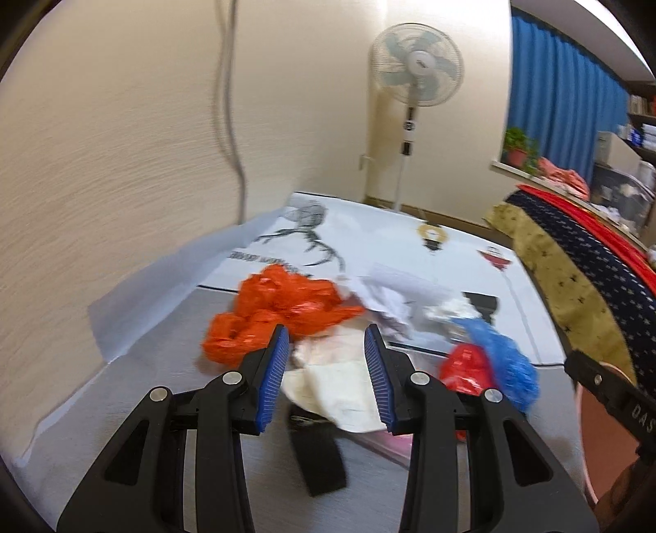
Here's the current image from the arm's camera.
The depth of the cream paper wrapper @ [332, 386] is 15.7 cm.
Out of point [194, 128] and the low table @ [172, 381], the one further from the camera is point [194, 128].
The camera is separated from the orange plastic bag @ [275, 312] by 21.2 cm.
